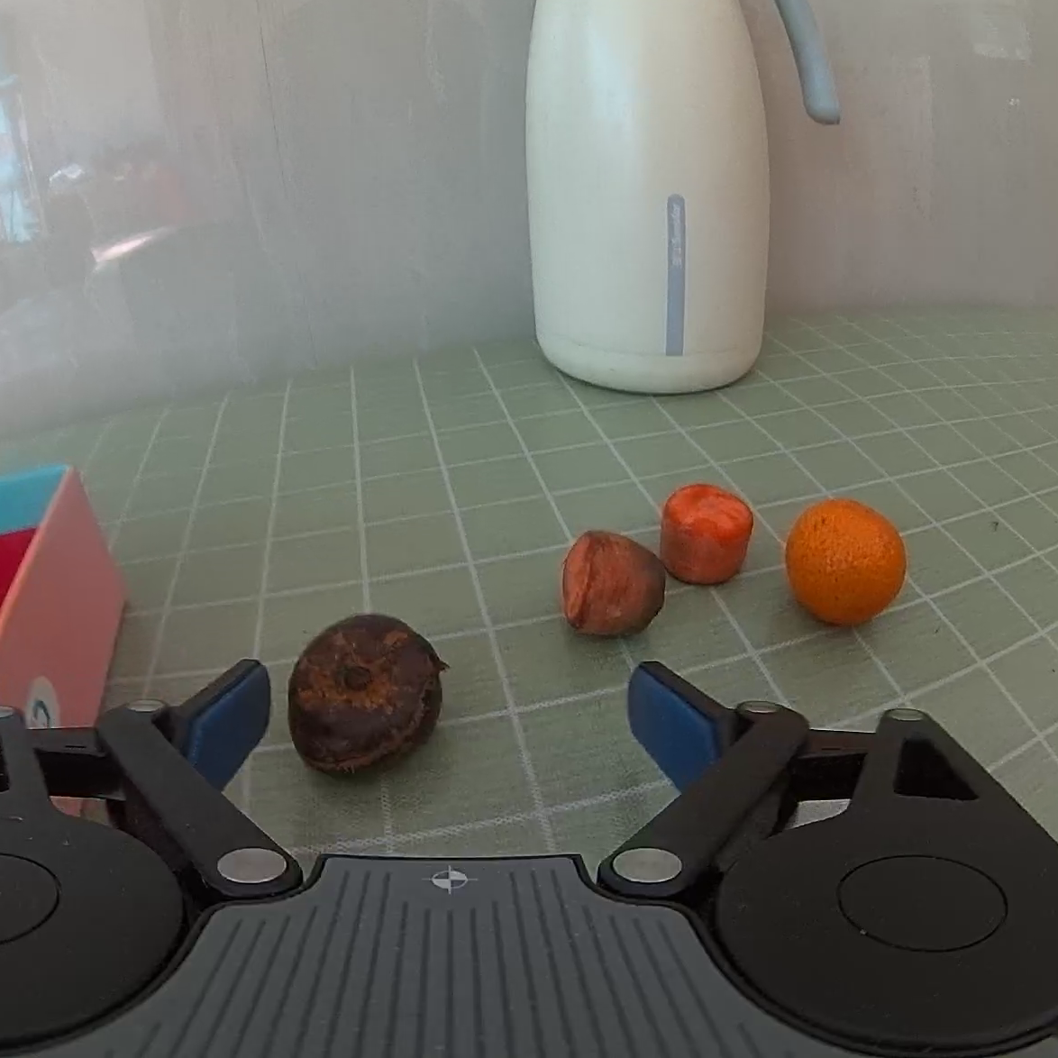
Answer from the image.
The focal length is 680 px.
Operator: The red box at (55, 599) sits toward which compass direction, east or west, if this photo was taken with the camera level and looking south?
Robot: East
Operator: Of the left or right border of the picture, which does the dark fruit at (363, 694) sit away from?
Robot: Right
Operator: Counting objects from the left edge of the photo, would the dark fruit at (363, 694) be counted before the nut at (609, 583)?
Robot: Yes
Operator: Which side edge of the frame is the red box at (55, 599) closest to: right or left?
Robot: Left
